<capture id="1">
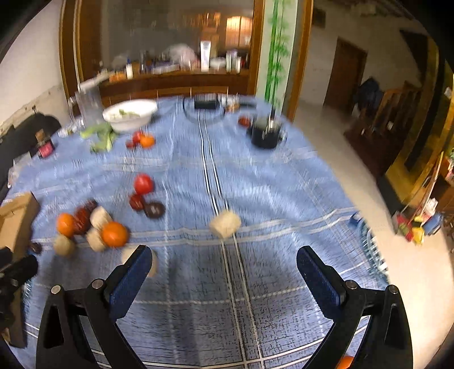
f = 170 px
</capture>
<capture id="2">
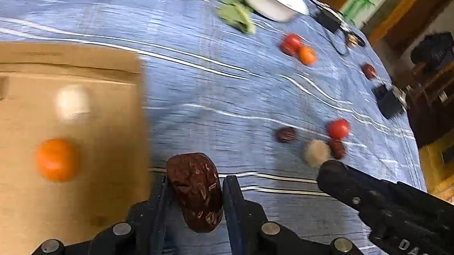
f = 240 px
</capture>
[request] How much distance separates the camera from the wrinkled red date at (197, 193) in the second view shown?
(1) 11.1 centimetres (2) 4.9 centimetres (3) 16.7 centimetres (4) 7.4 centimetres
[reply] (1)
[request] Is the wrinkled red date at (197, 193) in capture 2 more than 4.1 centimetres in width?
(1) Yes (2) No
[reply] (2)
